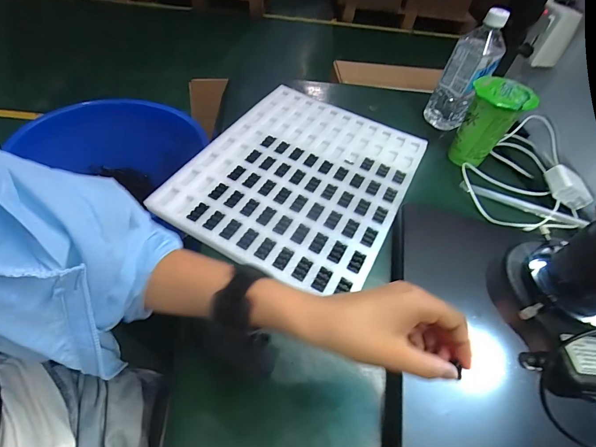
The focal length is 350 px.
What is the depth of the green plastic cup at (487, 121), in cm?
54.8
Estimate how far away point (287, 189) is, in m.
0.52
